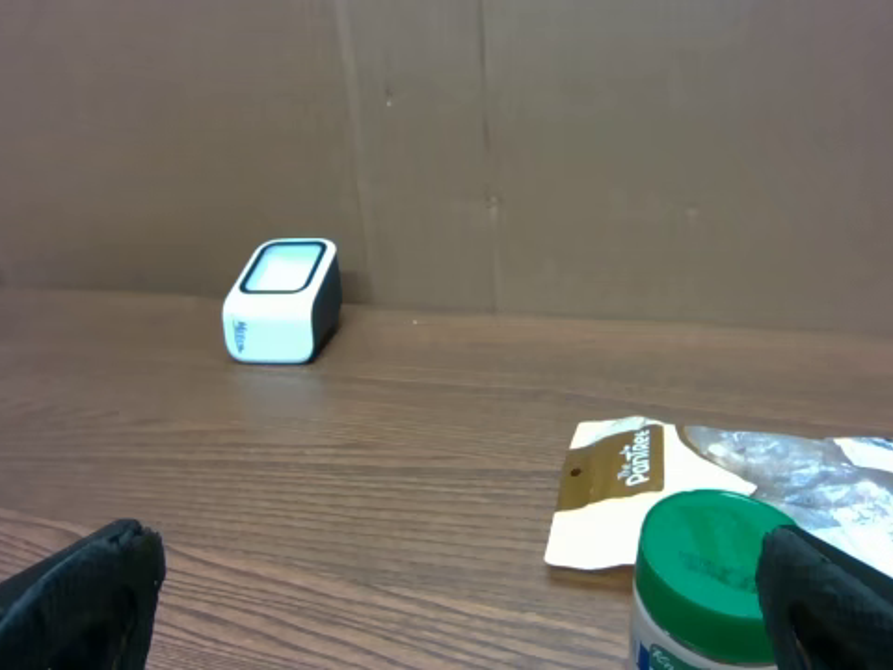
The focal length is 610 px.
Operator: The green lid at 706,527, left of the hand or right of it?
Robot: Right
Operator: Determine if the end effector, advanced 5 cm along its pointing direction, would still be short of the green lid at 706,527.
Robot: Yes
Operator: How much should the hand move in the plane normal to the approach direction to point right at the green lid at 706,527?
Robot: 9.1 cm right; 9.6 cm down
